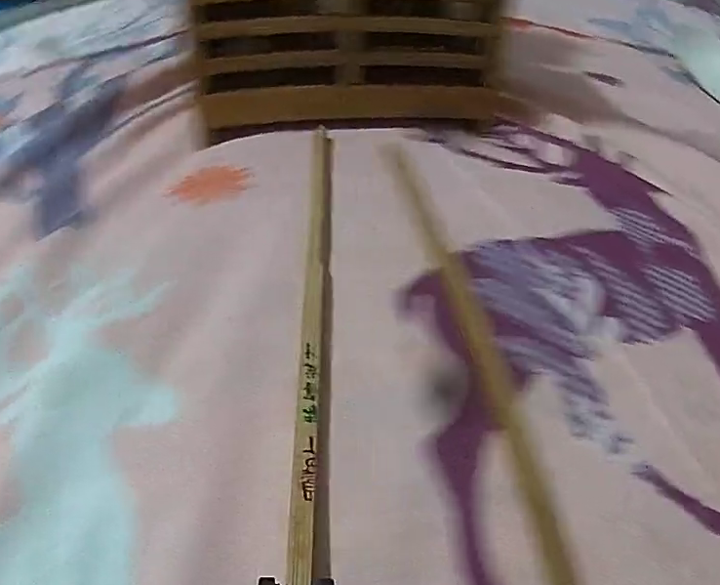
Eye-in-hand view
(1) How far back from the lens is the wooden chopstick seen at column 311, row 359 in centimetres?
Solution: 16.7 centimetres from the camera.
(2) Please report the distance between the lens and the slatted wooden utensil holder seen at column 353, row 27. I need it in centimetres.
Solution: About 24.7 centimetres.
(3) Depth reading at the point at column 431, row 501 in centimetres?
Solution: Depth: 13.7 centimetres.
